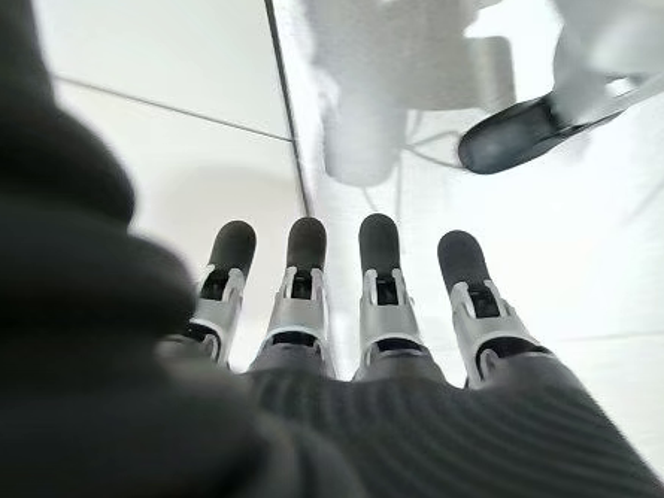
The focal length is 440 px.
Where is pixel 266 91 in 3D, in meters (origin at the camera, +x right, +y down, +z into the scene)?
(-0.068, -0.162, 0.449)

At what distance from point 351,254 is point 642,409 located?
366 mm

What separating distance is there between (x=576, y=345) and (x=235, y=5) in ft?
1.690

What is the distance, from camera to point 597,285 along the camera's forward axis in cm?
50.8

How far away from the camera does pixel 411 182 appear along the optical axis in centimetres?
54.4

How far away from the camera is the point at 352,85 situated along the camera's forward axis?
1.790 feet

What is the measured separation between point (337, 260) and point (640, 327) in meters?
0.342

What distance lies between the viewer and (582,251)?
1.663ft

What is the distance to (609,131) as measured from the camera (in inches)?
19.08

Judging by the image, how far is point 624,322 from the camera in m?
0.506

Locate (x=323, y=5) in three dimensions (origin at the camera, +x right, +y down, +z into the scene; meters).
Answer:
(-0.012, -0.302, 0.542)

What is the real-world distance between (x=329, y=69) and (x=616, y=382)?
495 mm

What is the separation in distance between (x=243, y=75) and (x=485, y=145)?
26.2 centimetres

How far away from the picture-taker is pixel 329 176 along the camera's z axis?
56.6 centimetres

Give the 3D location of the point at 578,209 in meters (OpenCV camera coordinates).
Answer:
(0.269, -0.043, 0.503)

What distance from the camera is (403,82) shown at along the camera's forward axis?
0.531m

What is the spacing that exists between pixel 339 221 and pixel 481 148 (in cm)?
18.7

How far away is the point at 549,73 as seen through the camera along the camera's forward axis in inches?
19.33
